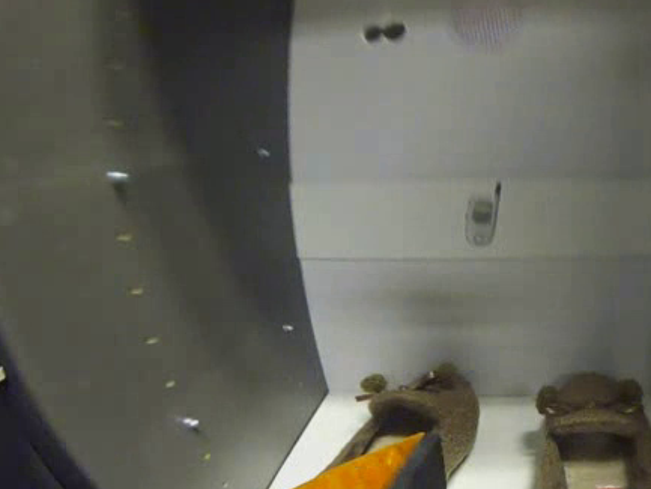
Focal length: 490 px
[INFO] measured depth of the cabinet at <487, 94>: 34.4 cm
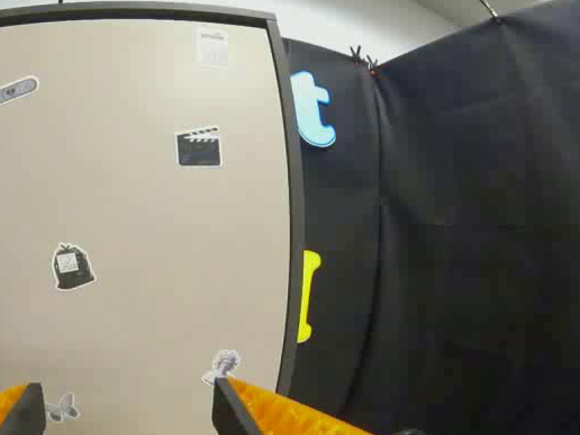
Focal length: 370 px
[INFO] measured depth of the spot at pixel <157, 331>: 34.3 cm
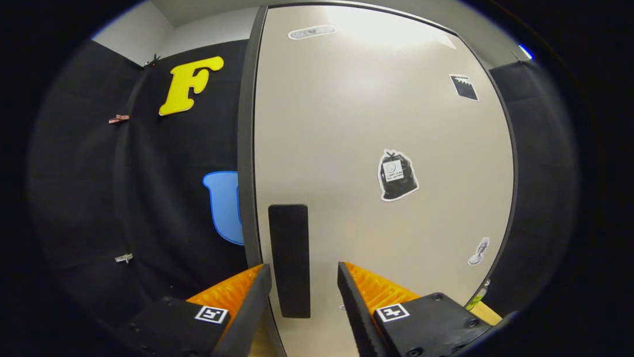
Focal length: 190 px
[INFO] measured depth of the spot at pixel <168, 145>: 54.0 cm
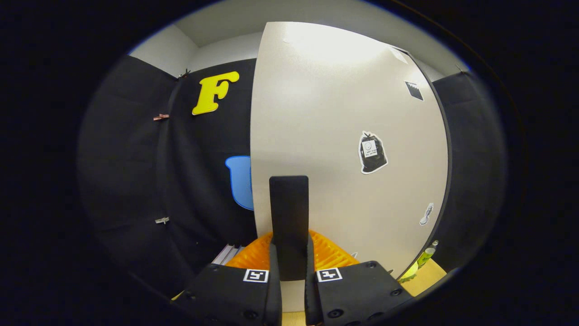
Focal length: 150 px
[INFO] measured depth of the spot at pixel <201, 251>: 60.1 cm
